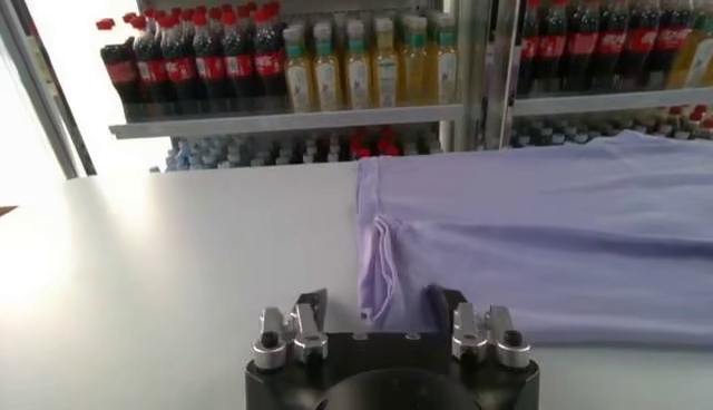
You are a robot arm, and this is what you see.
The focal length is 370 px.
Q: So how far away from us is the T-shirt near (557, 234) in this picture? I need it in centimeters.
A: approximately 28.4 cm
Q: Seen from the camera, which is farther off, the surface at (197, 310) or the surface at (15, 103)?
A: the surface at (15, 103)
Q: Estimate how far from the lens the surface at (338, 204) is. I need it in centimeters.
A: approximately 34.7 cm
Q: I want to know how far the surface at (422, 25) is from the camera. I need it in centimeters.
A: approximately 84.8 cm
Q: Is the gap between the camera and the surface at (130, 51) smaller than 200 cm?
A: yes
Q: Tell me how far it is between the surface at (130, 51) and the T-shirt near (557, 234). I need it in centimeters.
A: approximately 97.5 cm
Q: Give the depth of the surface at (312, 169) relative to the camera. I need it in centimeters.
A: approximately 41.3 cm
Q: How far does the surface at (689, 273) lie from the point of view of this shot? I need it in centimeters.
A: approximately 25.1 cm
